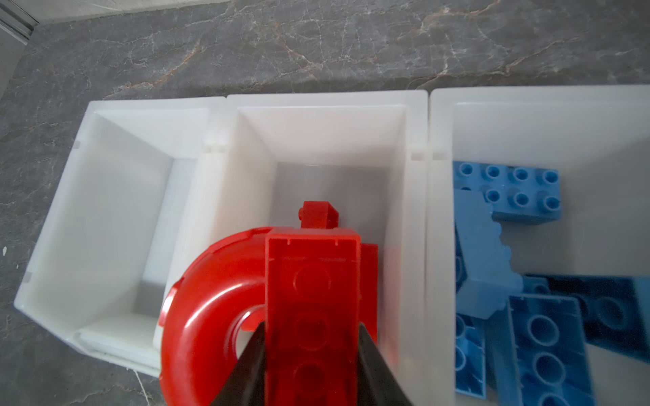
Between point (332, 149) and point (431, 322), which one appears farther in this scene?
point (332, 149)

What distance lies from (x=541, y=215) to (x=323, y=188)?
14.6cm

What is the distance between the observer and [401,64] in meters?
0.214

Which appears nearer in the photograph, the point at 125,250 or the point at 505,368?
the point at 505,368

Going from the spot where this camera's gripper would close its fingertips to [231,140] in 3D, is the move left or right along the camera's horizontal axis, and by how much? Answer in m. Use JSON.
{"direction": "left", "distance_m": 0.048}

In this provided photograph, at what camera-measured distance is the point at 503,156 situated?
14.8cm

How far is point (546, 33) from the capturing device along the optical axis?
19.3cm

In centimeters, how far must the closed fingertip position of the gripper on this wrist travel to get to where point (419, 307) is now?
4.8

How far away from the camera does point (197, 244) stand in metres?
0.126

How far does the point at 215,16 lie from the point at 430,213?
0.339 m

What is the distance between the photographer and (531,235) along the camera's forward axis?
159mm

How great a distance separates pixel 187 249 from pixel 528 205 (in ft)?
0.683

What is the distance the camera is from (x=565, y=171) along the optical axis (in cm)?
15.2

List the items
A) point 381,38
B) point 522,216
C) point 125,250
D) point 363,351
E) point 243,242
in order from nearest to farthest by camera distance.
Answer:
point 363,351, point 243,242, point 522,216, point 125,250, point 381,38

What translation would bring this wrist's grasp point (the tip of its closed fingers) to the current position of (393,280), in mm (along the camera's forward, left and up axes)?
(22, -44, 13)

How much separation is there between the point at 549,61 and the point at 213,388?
31.0 cm

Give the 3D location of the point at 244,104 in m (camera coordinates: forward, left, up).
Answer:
(0.142, 0.042, 0.058)

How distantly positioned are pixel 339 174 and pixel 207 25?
257mm

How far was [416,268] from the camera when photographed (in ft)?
0.326

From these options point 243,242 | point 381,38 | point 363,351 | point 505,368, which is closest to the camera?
point 363,351

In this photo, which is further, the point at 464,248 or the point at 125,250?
the point at 125,250

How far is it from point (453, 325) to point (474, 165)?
0.358 feet

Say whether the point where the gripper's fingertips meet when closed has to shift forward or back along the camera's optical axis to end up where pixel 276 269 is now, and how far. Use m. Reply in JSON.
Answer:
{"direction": "back", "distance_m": 0.026}

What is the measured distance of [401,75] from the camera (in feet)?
0.694

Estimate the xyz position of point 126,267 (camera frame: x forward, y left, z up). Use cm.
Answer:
(20.5, 16.6, -5.4)

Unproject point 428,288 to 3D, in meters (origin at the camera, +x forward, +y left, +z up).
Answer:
(0.097, -0.050, -0.034)

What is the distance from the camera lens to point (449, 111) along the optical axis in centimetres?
11.3
